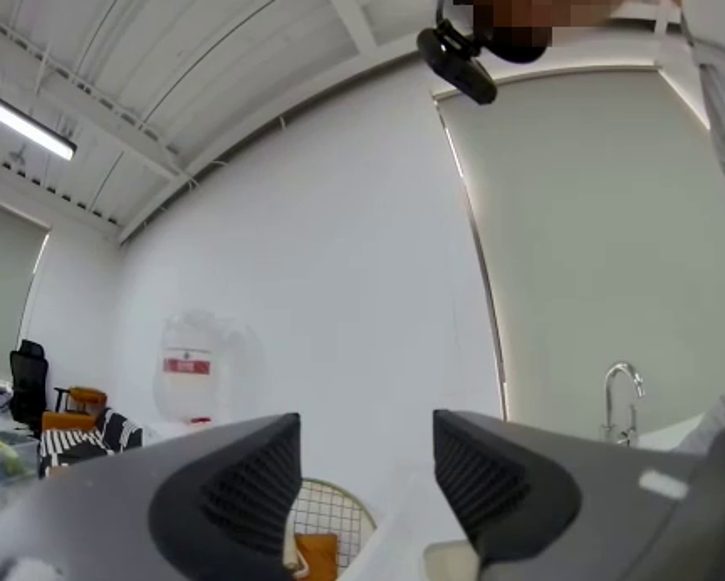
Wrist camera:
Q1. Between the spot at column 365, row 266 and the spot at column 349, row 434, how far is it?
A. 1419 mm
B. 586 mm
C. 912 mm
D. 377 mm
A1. B

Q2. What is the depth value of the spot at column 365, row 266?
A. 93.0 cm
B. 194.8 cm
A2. A

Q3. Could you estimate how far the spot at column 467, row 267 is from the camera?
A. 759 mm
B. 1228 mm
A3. A

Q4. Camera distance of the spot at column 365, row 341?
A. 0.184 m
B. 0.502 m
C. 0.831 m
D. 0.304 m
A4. C

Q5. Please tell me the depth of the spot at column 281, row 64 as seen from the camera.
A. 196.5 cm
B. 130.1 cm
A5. B

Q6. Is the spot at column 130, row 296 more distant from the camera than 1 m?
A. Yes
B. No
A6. A

